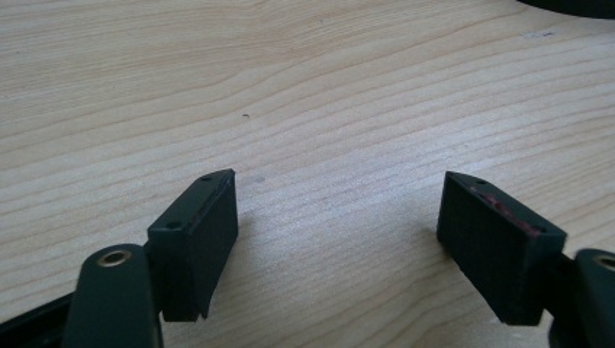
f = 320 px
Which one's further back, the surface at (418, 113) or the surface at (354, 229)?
The surface at (418, 113)

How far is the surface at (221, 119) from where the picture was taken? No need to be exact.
Approximately 13 cm

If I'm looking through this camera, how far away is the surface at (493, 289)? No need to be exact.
Approximately 7 cm

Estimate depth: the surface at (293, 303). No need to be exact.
Approximately 10 cm

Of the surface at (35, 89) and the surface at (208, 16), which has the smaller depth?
The surface at (35, 89)

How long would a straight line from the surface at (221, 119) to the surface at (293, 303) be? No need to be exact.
Approximately 8 cm

